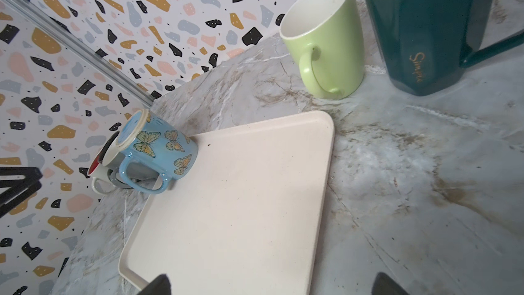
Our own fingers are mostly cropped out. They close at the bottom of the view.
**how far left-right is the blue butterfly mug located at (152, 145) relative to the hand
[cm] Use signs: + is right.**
-20.8

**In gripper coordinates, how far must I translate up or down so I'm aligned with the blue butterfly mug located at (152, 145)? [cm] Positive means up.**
-4.0

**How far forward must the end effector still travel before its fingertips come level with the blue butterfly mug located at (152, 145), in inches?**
10.5

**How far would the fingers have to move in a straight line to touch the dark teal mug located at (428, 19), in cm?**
19.1

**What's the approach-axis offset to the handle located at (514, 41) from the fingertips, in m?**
0.102

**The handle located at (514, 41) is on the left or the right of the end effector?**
right

